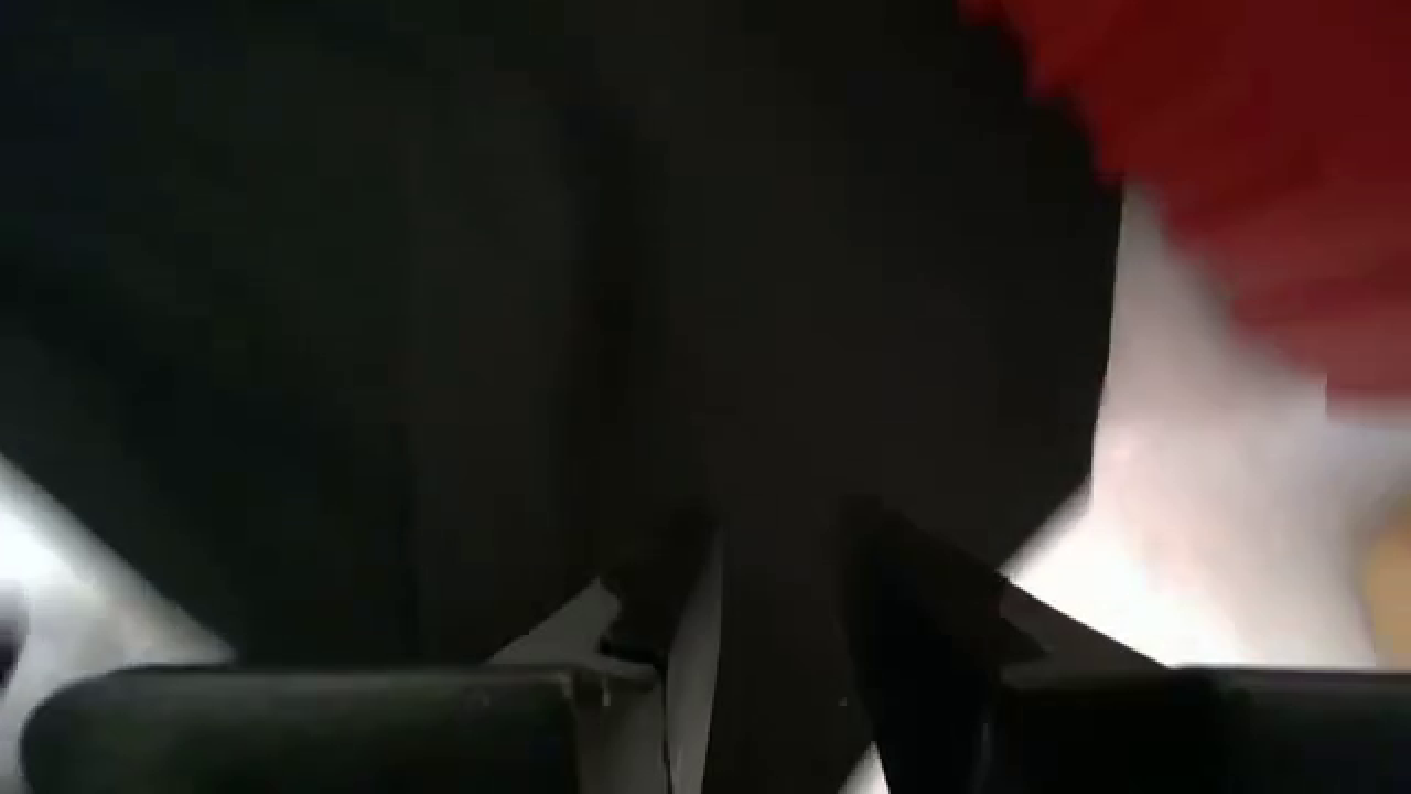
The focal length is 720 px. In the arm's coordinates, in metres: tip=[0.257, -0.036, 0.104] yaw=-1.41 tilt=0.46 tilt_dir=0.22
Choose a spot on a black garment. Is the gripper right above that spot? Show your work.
Black garment: at (497, 283)
Going straight down, the gripper lands at: (755, 500)
Error right in the image ≈ -0.075 m
Error up in the image ≈ 0.062 m
Image right, in the arm's axes = (cos(yaw), sin(yaw)) = (cos(-1.41), sin(-1.41)) = (0.160, -0.987)
Image up, in the arm's axes = (-sin(yaw), cos(yaw)) = (0.987, 0.160)
Move = error right * image right + error up * image up = -0.075 * (0.160, -0.987) + 0.062 * (0.987, 0.160) = (0.049, 0.084) m
New position = tip + move = (0.257, -0.036) + (0.049, 0.084) = (0.306, 0.048) m
Length of the move = sqrt(0.049^2 + 0.084^2) = 0.097 m
Lined up (within 0.02 m)? 0.097 >= 0.02, so no
